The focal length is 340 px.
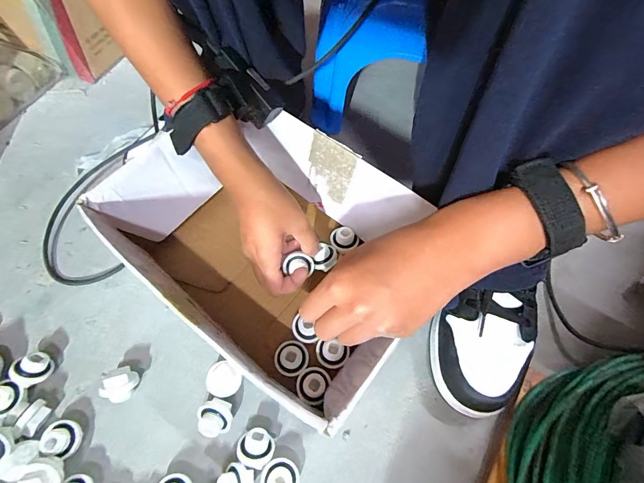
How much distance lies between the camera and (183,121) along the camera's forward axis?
282 mm

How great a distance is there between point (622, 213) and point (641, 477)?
0.168 meters

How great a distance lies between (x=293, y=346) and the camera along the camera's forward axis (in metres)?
0.328

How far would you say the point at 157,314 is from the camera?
370mm

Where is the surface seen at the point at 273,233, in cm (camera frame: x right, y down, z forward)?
(-4.5, -0.7, 31.7)

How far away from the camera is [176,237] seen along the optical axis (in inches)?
15.50

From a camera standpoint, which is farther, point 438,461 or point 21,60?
point 21,60

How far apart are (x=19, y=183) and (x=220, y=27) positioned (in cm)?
36.0

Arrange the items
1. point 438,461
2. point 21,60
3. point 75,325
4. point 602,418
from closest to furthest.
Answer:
point 602,418 → point 438,461 → point 75,325 → point 21,60

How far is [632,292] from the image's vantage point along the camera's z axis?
0.391 m

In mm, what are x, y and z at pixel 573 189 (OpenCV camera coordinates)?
(151, -31, 203)

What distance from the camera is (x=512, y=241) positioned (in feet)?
0.705

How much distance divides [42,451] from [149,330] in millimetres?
125

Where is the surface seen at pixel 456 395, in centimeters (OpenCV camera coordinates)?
(12.4, 14.2, 31.3)

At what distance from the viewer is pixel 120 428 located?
0.325m

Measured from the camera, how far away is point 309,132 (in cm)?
33.6

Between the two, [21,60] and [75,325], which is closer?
[75,325]

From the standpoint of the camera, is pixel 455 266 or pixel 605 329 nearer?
pixel 455 266

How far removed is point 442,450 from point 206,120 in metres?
0.367

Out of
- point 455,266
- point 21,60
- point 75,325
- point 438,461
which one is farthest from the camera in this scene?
point 21,60

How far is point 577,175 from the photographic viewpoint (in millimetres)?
202

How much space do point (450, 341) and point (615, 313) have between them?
223 millimetres

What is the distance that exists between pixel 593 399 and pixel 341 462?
8.90 inches
